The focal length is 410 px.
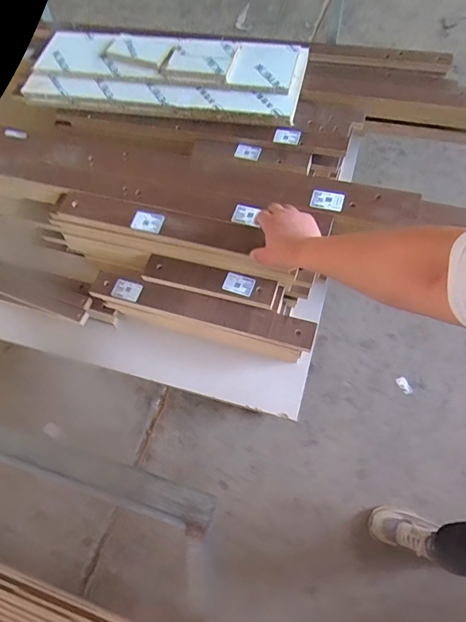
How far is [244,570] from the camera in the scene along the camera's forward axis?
121.6 centimetres

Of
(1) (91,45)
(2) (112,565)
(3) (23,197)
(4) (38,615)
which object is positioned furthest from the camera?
(2) (112,565)

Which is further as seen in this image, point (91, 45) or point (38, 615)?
point (91, 45)

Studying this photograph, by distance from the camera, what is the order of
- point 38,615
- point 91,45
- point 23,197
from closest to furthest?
point 38,615 < point 23,197 < point 91,45

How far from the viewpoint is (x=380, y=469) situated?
134.7cm

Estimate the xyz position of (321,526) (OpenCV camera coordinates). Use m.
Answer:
(0.275, 0.671, 1.273)

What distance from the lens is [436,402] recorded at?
55.76 inches

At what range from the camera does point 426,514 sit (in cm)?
125.3

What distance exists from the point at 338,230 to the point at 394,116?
457mm

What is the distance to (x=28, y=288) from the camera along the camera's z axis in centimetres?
96.6

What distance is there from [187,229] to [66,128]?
52.1 centimetres

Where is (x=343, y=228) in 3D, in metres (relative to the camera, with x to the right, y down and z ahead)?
(0.208, -0.155, 0.764)

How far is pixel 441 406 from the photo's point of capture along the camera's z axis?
1.409 m

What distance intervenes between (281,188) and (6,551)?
1.430 m

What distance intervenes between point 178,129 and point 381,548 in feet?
4.309

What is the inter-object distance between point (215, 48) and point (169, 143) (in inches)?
9.38

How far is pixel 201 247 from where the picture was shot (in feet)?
2.553

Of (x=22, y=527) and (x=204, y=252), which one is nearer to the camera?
(x=204, y=252)

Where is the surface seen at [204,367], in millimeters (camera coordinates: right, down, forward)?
(-61, 122, 882)

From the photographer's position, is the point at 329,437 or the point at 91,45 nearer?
the point at 91,45

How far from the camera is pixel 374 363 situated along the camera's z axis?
1480 millimetres

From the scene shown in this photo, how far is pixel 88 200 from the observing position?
0.826 meters

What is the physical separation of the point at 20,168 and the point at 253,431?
1.040 m
